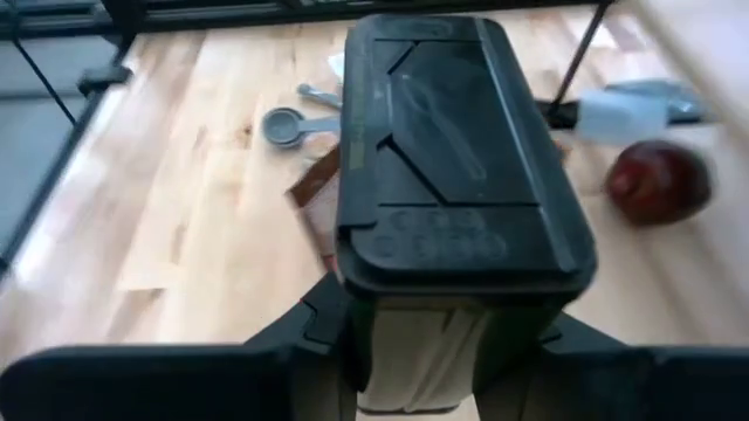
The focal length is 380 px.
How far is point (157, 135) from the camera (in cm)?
40.5
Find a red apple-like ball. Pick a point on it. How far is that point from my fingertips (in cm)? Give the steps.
Where the fingertips would meet: at (411, 273), depth ≈ 10.9 cm
Red apple-like ball: at (659, 191), depth ≈ 28.0 cm
Ahead = object depth - fingertip depth = 28.0 - 10.9 = 17.1 cm
Right of the fingertips ≈ 20.1 cm
Down from the fingertips ≈ -3.2 cm
Distance = √(ahead² + right² + down²) = √(17.1² + 20.1² + (-3.2)²) = 26.6 cm
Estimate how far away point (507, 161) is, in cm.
6.0
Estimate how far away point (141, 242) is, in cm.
32.9
